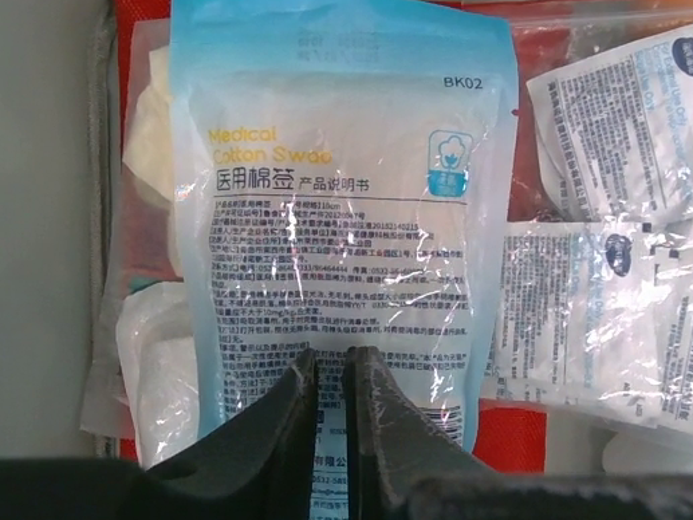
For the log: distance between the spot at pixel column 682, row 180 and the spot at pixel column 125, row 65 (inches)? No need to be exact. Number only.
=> 6
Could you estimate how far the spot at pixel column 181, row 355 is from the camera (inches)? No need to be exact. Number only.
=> 6
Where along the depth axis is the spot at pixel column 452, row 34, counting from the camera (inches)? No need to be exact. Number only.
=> 6
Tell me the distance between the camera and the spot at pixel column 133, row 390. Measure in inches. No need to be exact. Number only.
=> 6
